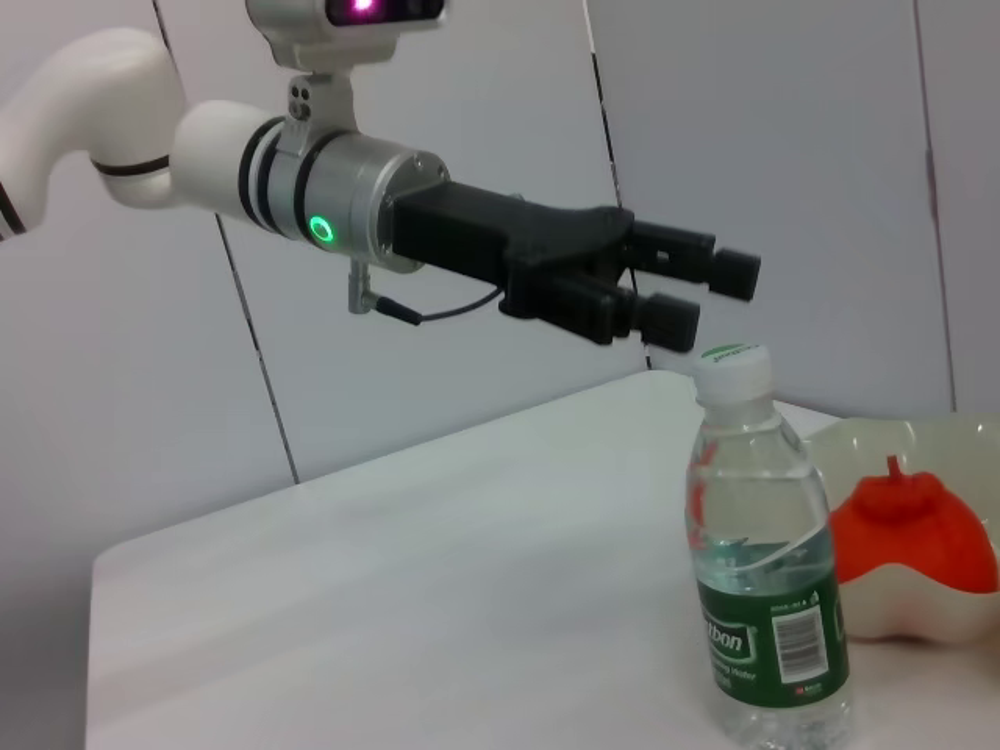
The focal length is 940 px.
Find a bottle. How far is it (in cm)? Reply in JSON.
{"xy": [758, 514], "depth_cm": 39.1}
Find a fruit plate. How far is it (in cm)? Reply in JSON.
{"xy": [894, 600], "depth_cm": 44.4}
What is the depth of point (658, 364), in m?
1.041
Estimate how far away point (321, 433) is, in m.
0.936
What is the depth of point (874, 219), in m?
0.701
